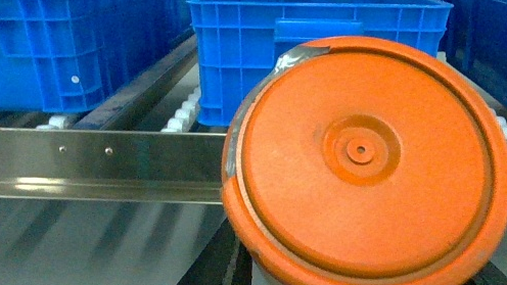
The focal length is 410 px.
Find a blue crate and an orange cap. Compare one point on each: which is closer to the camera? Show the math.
Blue crate: at (251, 19), depth ≈ 48.2 cm
Orange cap: at (369, 179), depth ≈ 6.4 cm
Compare the depths: 6.4 < 48.2
Closer to the camera: orange cap
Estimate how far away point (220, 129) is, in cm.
60.2
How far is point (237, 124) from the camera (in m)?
0.070
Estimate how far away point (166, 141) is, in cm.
49.3
